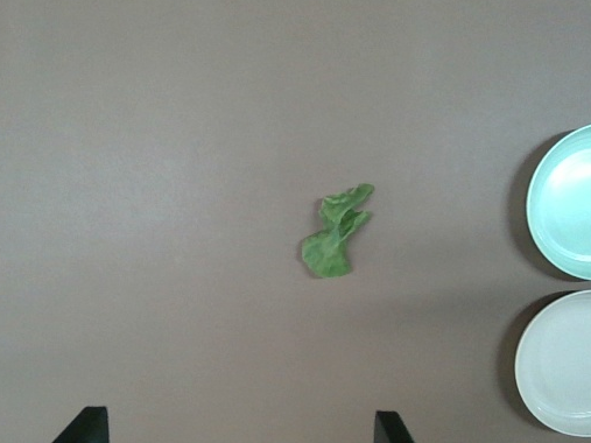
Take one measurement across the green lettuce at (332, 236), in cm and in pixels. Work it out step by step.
Physical size ≈ 11.9 cm
Edges: (318, 275), (352, 188)
Size in the image = √((352 − 318)² + (275 − 188)²) = 93 px
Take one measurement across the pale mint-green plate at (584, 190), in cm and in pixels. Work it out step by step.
Physical size ≈ 18.8 cm
Edges: (583, 127), (583, 278)
Size in the image = 278 − 127 = 151 px
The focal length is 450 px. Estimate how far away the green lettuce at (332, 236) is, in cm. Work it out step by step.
Distance = focal length × physical size ÷ size in the image = 450 × 11.9 ÷ 93 = 57.6 cm
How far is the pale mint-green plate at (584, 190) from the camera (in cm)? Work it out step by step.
Distance = focal length × physical size ÷ size in the image = 450 × 18.8 ÷ 151 = 56.0 cm
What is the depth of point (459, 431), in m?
0.621
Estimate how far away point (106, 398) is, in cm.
63.0
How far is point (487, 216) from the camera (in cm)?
58.8
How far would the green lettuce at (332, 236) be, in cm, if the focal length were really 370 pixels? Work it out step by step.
Distance = focal length × physical size ÷ size in the image = 370 × 11.9 ÷ 93 = 47.3 cm
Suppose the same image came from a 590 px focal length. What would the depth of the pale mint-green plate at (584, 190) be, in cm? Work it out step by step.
Distance = focal length × physical size ÷ size in the image = 590 × 18.8 ÷ 151 = 73.5 cm
